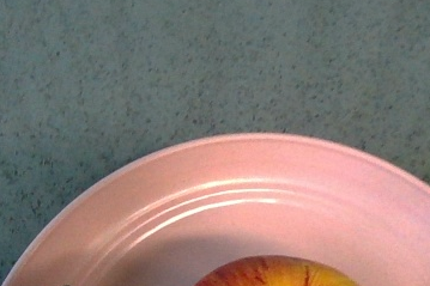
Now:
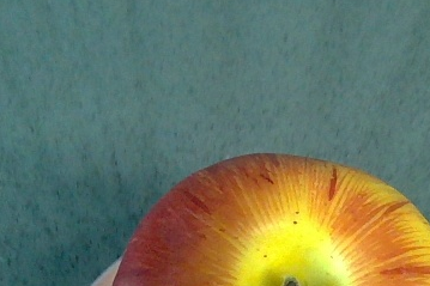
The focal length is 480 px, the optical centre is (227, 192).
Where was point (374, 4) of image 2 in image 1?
out of view
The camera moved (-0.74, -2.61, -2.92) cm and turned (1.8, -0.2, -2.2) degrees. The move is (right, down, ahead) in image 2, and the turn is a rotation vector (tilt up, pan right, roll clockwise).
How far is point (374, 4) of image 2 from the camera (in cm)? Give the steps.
Match in image 1: out of view, so can't triangulate
Depth: about 38.5 cm
